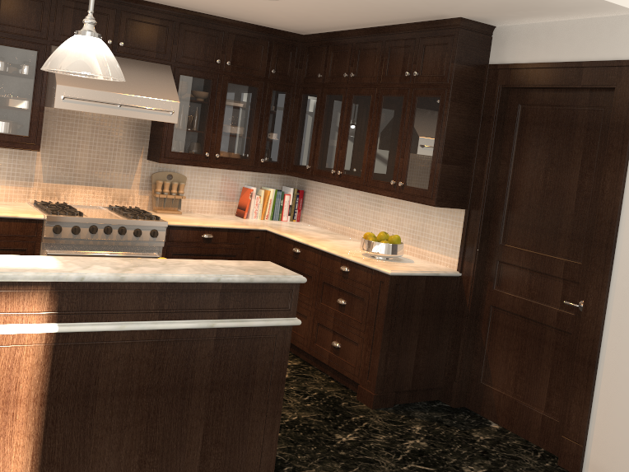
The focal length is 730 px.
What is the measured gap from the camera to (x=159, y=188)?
6.05 meters

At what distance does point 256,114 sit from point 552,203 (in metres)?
2.73

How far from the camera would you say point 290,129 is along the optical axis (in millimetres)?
6419

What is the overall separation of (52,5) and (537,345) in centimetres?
410

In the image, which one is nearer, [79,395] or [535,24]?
[79,395]

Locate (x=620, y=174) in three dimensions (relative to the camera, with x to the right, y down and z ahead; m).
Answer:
(1.68, -0.34, 4.01)

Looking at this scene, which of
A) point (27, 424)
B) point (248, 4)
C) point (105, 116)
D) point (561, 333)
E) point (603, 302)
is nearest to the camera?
point (27, 424)

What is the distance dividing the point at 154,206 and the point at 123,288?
11.5 ft

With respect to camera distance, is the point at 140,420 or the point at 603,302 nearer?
the point at 140,420

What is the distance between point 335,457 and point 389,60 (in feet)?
9.29

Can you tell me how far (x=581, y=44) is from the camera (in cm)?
426

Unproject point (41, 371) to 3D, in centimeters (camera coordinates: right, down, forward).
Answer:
(-97, 48, 262)

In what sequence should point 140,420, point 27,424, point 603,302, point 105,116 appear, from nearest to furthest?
point 27,424
point 140,420
point 603,302
point 105,116

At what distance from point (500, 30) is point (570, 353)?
2119 millimetres

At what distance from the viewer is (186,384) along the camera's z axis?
9.66 feet

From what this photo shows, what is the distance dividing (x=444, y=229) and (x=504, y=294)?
65 centimetres

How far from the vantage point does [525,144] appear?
472 cm

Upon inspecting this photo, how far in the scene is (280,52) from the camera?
246 inches

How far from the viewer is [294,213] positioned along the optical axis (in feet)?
22.1

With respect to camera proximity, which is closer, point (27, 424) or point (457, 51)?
point (27, 424)

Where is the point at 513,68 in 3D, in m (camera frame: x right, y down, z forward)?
(1.29, -1.09, 4.68)

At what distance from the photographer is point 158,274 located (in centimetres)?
278

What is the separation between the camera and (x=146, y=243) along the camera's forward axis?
553 cm
